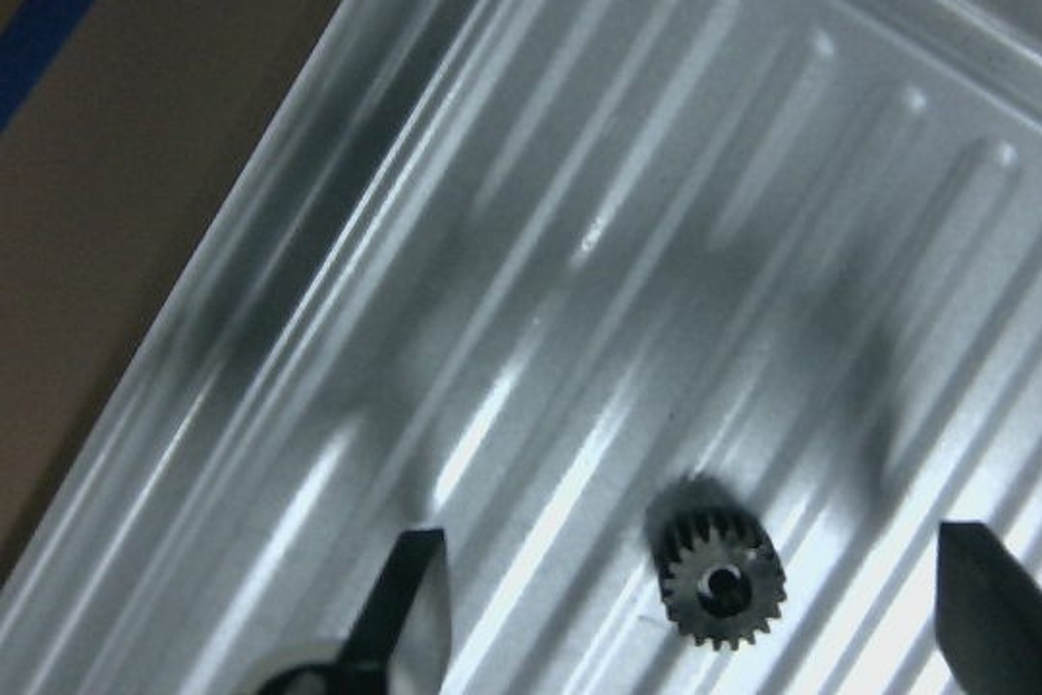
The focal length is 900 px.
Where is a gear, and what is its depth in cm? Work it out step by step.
Location: (722, 578)
Opposite edges: (704, 510), (737, 645)
Span in the image = sqrt((737 - 704)^2 + (645 - 510)^2) = 139 px
Real span: about 2.4 cm
Depth = focal length * real span / span in the image = 900 * 2.4 / 139 = 15.5 cm
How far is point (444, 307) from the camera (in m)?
0.16
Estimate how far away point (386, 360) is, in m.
0.16
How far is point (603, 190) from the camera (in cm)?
16.4
